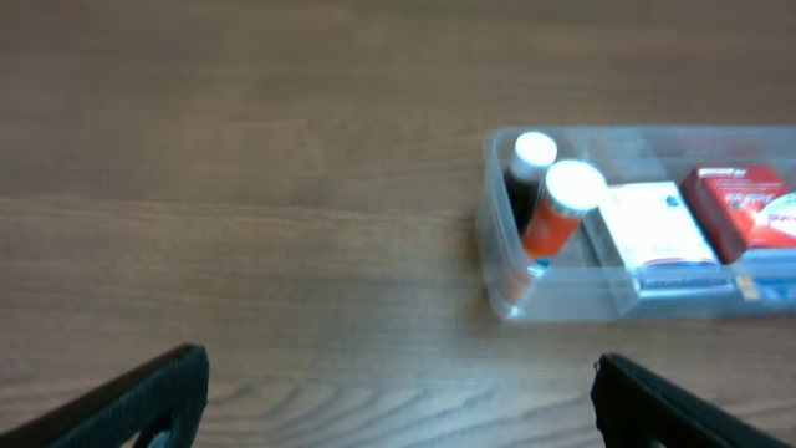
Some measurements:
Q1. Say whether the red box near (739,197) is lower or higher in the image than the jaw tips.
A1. higher

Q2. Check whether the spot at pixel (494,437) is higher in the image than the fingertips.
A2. no

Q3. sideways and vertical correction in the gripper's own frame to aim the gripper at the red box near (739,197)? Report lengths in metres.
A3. right 0.279 metres, down 0.052 metres

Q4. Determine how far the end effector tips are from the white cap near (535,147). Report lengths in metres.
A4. 0.225 metres

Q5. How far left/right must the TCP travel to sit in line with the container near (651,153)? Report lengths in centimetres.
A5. right 21.1 centimetres

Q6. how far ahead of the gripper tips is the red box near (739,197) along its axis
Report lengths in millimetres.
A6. 235 millimetres

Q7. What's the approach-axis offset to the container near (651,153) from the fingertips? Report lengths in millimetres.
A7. 259 millimetres

